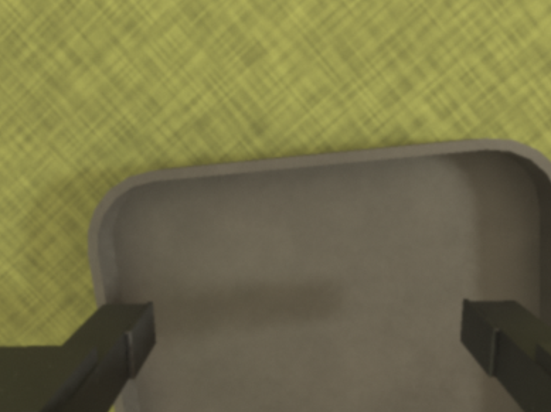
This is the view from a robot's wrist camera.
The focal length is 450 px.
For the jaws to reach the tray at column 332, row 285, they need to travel 1.1 centimetres to the right, 0.1 centimetres up and 3.0 centimetres forward.
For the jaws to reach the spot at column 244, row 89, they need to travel 2.3 centimetres to the left, 7.5 centimetres up and 3.7 centimetres forward.
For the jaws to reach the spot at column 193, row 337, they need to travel 4.4 centimetres to the left, 2.2 centimetres down and 3.1 centimetres forward.
